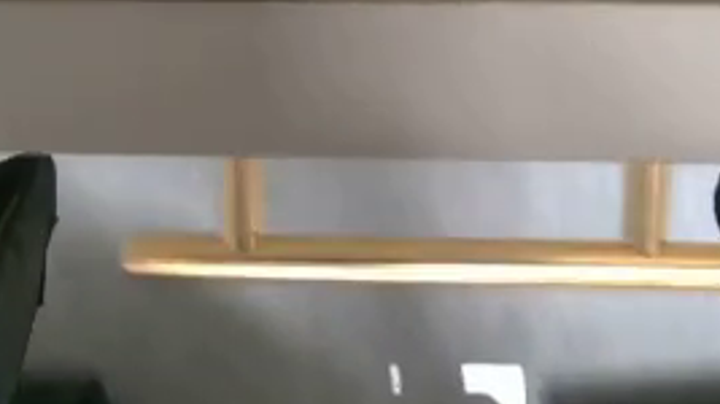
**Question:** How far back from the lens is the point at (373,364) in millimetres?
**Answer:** 666mm.

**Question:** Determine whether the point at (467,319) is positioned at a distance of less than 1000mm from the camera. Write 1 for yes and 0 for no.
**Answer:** 1

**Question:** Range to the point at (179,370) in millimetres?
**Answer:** 664mm.

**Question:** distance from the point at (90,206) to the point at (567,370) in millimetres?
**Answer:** 383mm.

